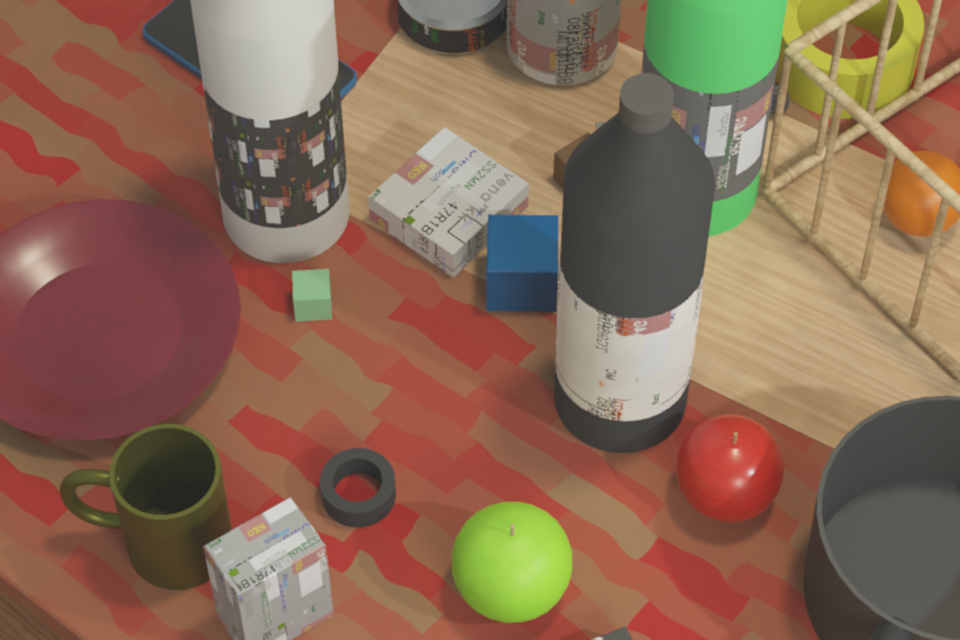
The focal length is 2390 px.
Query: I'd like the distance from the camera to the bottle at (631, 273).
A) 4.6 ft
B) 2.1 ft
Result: A)
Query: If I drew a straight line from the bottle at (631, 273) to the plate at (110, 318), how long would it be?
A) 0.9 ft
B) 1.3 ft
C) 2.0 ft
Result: B)
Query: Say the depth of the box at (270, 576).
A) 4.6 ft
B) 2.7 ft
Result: A)
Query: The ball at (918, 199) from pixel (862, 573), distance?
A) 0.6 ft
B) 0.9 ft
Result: B)
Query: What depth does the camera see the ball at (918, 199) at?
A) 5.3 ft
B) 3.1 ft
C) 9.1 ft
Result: A)
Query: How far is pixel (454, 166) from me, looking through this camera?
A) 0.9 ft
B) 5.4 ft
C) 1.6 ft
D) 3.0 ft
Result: B)
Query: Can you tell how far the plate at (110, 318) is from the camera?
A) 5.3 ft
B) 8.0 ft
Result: A)
